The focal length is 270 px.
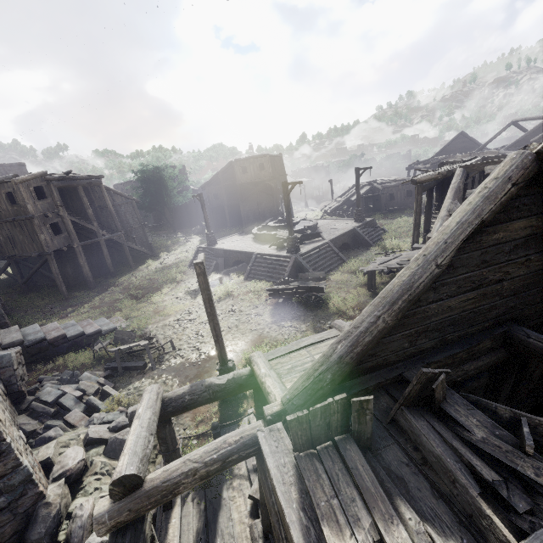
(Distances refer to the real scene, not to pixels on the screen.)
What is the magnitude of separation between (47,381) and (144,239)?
24.5m

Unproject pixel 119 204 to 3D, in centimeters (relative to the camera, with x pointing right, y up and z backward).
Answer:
(-1673, 732, -2983)

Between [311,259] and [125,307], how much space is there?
13775 millimetres

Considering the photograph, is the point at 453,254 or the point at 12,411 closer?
the point at 453,254

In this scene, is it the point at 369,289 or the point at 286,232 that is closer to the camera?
the point at 369,289

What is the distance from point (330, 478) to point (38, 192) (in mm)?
28866

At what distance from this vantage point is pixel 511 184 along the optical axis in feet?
12.9

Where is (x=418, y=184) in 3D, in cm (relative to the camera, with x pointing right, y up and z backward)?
(870, 514, -1605)

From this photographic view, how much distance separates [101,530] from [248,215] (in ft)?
126

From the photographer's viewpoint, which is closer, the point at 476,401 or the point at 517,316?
the point at 476,401

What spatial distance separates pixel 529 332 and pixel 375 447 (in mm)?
3602

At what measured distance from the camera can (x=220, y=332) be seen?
334 inches

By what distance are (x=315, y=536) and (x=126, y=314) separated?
17.5 metres

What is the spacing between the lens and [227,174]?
4488 cm

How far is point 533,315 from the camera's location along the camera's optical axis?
5266 millimetres

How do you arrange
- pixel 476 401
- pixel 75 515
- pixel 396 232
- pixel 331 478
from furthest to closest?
pixel 396 232 > pixel 75 515 > pixel 476 401 > pixel 331 478

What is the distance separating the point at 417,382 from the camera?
11.5ft

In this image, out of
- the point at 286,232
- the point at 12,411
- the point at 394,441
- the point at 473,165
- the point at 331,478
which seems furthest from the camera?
the point at 286,232

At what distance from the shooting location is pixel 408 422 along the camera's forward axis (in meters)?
3.53

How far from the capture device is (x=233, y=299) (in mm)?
16922

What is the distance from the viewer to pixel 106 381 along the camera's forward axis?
1071 centimetres

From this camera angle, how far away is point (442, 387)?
3.60 meters

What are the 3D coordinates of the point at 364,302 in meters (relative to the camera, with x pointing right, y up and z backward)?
(4.77, -1.59, -13.95)
